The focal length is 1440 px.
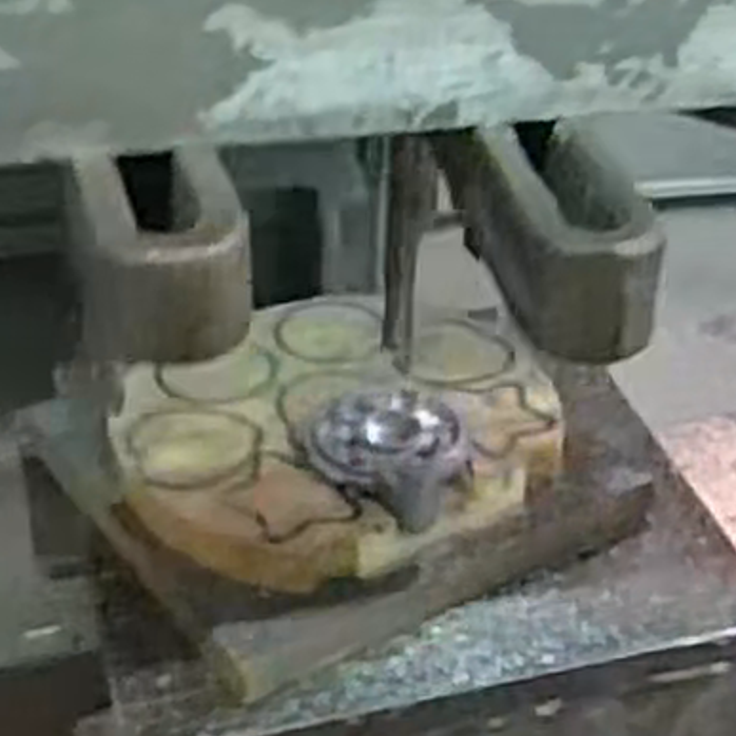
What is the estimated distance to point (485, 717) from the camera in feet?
1.706

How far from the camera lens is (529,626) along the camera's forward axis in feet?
1.753

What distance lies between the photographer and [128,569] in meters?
0.565

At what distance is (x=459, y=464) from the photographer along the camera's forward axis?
0.555m

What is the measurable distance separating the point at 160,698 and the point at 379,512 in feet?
0.332

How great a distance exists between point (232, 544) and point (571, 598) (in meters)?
0.132

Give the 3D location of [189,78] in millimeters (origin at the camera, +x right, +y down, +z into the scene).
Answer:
(-37, -60, 306)

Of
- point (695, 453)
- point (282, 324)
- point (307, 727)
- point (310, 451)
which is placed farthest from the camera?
point (695, 453)

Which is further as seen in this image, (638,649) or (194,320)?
(638,649)

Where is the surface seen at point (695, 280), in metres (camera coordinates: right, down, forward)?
(0.258, -0.069, 1.120)

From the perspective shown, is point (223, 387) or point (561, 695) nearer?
point (561, 695)

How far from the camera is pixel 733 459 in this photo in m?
0.789

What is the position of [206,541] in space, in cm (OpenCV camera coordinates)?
(-5.8, 6.2, 52.6)

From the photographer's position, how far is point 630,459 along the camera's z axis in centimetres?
60.2

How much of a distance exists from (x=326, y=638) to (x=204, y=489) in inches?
2.85

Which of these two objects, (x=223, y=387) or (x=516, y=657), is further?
(x=223, y=387)

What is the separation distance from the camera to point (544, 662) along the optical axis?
20.45 inches

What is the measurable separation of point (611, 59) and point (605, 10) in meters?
0.012

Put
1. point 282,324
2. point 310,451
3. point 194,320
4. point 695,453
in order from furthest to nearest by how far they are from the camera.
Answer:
point 695,453
point 282,324
point 310,451
point 194,320

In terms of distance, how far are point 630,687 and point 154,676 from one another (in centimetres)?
17.6

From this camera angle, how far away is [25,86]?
29.9cm

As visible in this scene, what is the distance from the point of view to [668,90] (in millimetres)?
338

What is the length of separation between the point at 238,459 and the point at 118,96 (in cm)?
27.0
